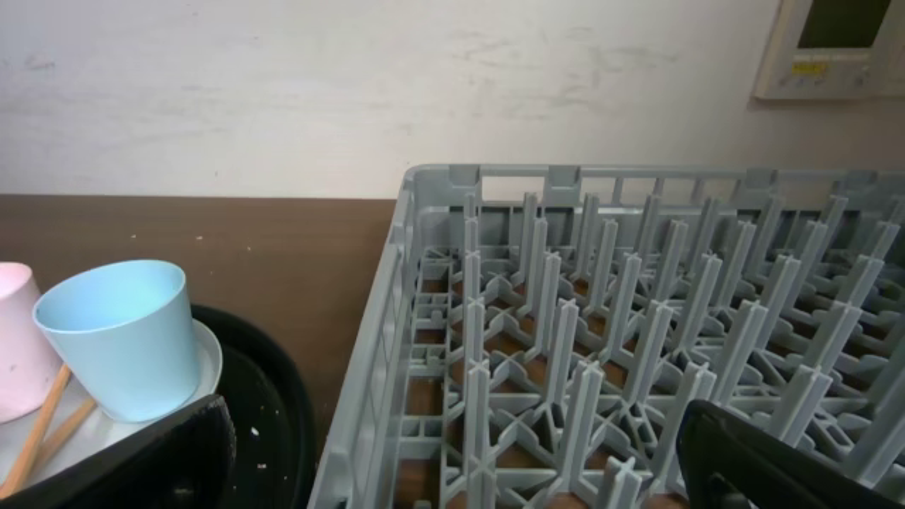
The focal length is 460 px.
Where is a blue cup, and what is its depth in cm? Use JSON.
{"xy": [149, 355], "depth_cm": 26.4}
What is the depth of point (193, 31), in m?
0.539
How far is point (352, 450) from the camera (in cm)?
17.6
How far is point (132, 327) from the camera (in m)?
0.249
